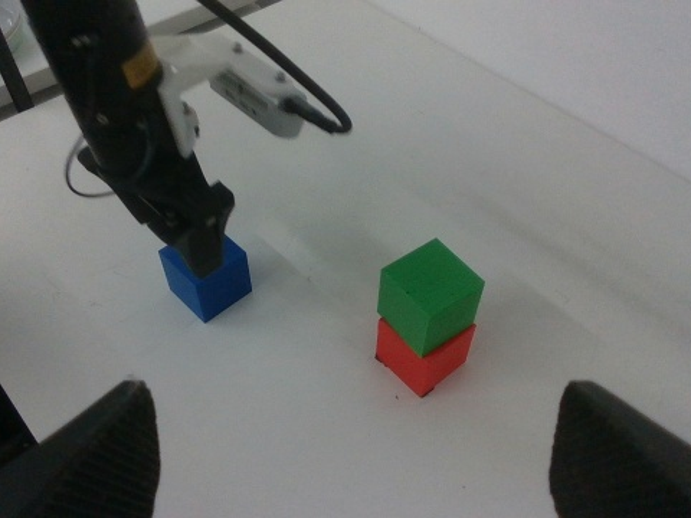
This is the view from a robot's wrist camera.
[request] The spot at <138, 97> is how far from the camera?
[reply] 338 millimetres
[request] Would you say the spot at <419, 389> is behind the spot at <223, 82>, depth-wise, from the camera's view? Write 1 for yes and 0 for no.
[reply] 1
[request] Checking: how far is the spot at <251, 430> from my camera right now?
[reply] 461 millimetres
[request] Could you tell me how far apart the spot at <372, 340> and the spot at <138, 97> really are?
[reply] 266 millimetres
